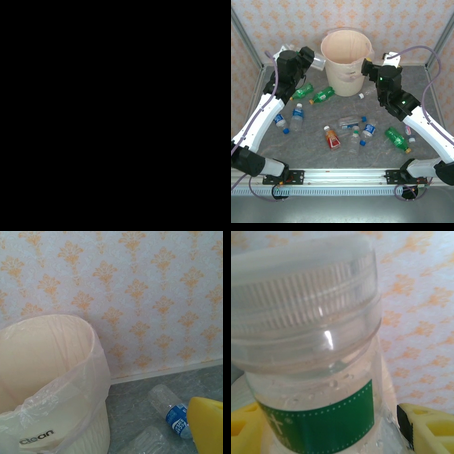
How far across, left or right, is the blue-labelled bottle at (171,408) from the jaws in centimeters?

19.2 cm right

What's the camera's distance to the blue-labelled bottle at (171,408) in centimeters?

about 45.1 cm

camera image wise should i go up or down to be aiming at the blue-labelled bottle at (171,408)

down

